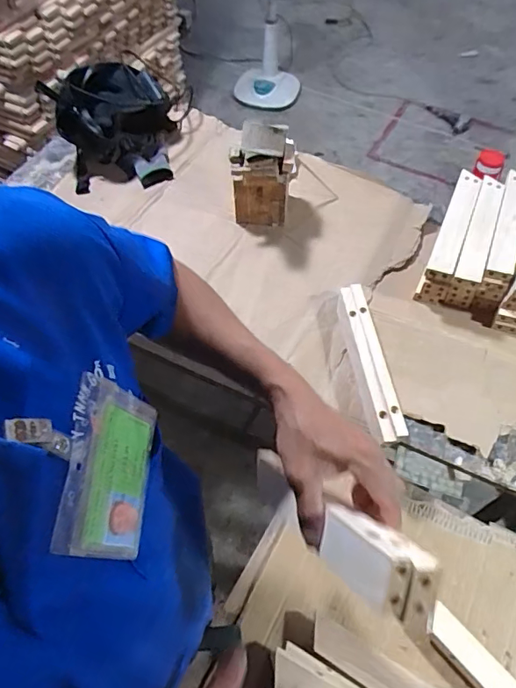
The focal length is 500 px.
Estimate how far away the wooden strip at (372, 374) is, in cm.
83.3
